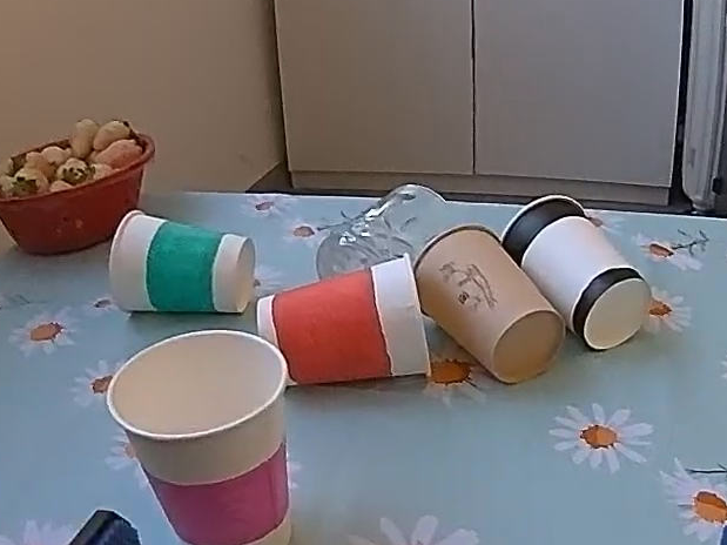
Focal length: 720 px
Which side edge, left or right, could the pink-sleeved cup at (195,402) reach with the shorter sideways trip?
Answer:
Left
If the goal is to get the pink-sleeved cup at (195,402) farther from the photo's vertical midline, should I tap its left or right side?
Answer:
Right
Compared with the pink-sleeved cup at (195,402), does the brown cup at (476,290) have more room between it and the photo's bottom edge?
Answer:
Yes
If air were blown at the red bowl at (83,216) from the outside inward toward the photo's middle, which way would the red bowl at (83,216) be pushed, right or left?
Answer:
Right
